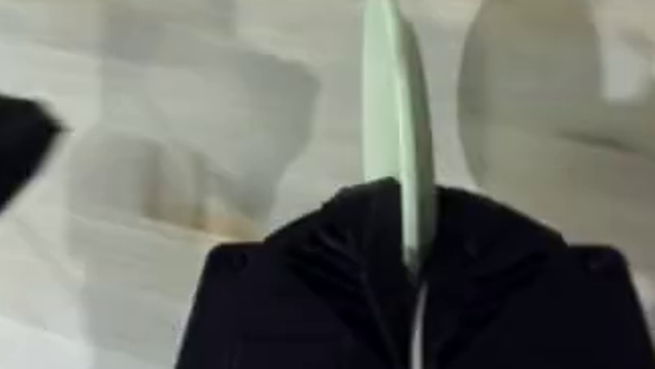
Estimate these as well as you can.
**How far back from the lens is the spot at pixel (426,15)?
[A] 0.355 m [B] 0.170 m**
A

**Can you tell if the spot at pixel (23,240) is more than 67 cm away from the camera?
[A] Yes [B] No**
B

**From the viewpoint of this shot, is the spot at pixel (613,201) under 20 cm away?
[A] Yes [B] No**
B

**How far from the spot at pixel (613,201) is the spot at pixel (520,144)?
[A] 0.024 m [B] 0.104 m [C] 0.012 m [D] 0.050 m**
D

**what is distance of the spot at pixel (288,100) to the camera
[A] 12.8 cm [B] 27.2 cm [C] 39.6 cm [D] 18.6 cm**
C

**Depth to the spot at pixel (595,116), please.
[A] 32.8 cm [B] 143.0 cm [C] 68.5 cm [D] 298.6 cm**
A

